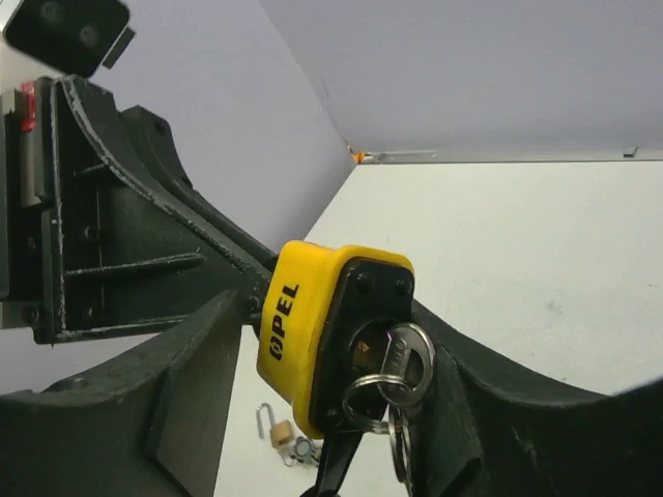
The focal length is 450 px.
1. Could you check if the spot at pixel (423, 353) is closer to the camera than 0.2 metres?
yes
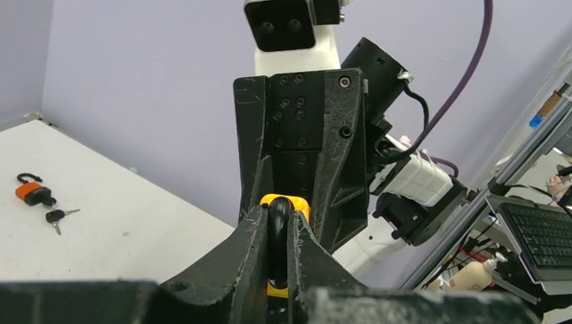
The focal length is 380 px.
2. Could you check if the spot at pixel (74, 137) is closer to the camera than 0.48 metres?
no
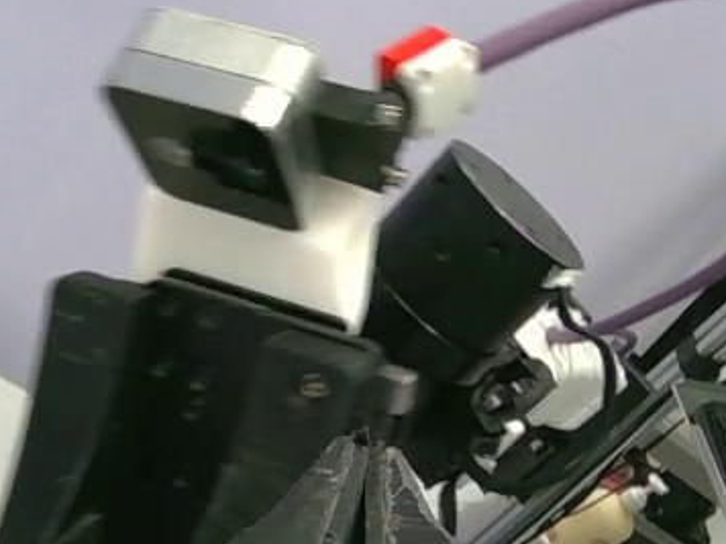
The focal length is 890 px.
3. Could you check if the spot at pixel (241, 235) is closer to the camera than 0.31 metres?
yes
